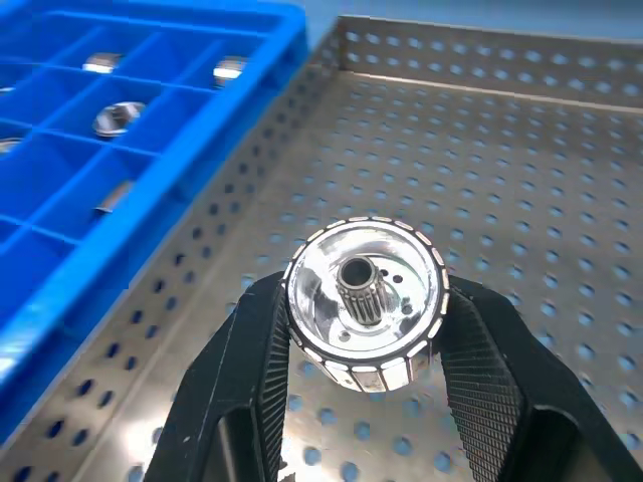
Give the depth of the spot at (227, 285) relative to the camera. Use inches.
Close to 8.3 in.
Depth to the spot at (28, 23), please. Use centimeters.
Its depth is about 32.3 cm.
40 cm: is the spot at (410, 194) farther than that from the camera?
Nope.
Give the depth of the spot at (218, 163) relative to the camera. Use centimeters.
I'd estimate 21.3 cm.
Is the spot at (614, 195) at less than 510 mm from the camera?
Yep.
